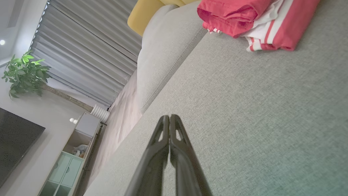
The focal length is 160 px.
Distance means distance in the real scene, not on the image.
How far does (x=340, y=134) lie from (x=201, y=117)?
0.133 m

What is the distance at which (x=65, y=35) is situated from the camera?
3.208 m

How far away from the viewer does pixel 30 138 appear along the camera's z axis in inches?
83.90

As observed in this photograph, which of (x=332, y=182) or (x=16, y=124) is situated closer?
(x=332, y=182)

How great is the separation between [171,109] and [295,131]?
0.629 ft

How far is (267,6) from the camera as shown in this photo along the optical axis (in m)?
0.176

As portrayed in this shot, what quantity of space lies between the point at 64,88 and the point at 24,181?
2.257 meters

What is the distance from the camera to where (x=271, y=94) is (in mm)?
157

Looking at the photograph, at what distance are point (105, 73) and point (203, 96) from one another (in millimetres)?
3815

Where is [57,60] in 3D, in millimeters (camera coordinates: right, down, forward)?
(-2458, -799, 3386)

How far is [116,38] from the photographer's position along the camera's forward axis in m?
3.371

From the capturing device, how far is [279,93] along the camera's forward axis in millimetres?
151

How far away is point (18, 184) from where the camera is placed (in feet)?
5.607

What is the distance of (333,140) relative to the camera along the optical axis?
106mm

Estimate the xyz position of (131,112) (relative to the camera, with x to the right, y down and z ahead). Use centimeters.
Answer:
(-54.2, 17.9, 206.3)

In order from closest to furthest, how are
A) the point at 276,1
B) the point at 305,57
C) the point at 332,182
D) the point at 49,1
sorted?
the point at 332,182, the point at 305,57, the point at 276,1, the point at 49,1

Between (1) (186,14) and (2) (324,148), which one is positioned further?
(1) (186,14)
